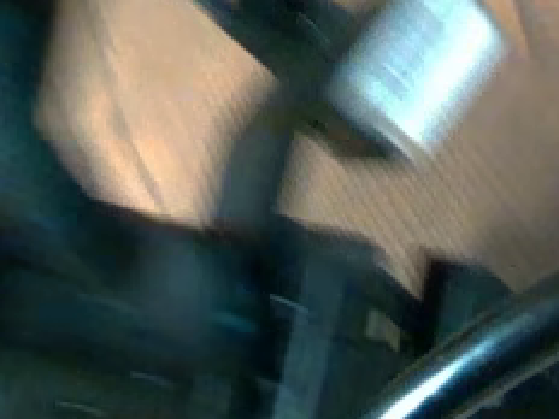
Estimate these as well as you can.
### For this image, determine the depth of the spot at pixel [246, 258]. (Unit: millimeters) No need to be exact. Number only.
172

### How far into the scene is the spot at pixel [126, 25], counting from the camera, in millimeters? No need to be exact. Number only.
544

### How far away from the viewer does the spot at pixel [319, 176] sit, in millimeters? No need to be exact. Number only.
347

